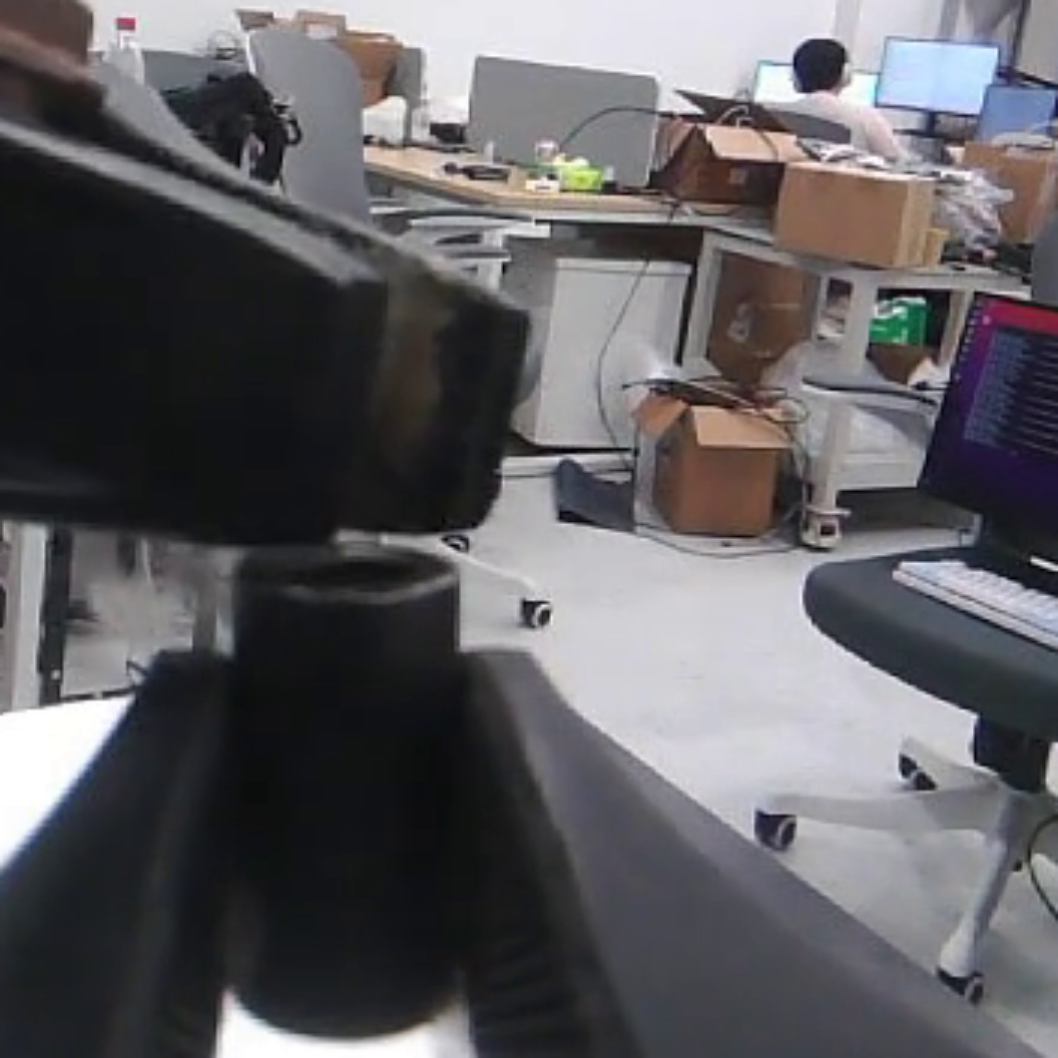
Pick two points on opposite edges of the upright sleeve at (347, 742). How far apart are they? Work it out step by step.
True size ≈ 3.5 cm
Endpoints: (344, 548), (354, 1041)
Apparent size = √((354 - 344)² + (1041 - 548)²) = 493 px
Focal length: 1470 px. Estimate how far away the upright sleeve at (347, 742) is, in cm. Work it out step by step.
Depth = focal length · true size / apparent size = 1470 · 3.5 / 493 = 10.4 cm
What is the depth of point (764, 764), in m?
2.321
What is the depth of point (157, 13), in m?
4.579
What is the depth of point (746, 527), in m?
3.377
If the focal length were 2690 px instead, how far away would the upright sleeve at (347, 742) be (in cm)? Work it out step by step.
Depth = focal length · true size / apparent size = 2690 · 3.5 / 493 = 19.1 cm
